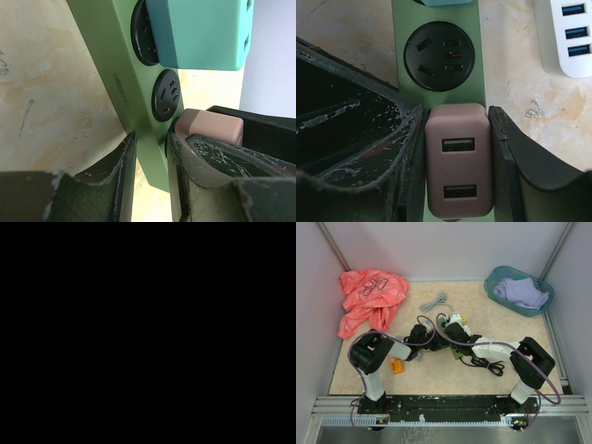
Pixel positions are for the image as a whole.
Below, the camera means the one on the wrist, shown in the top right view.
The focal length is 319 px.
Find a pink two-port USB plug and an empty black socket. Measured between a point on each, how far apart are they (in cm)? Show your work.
Pink two-port USB plug: at (457, 169), depth ≈ 12.1 cm
Empty black socket: at (441, 57), depth ≈ 16.4 cm
Offset in the image plane ≈ 4.5 cm
Depth offset = 16.4 − 12.1 = 4.3 cm
Straight-line distance = √(offset in the image plane² + depth offset²) = √(4.5² + 4.3²) = 6.2 cm
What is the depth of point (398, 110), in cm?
14.6
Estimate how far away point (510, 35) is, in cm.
19.7
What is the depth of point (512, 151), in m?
0.091
